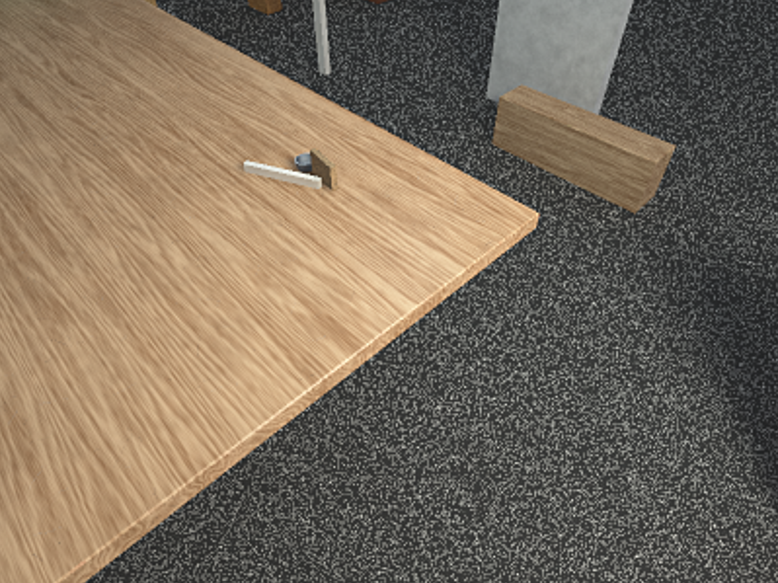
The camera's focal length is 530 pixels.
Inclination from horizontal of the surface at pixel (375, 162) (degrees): 0
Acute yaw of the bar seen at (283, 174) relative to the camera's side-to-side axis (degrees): 21
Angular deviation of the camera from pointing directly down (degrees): 42
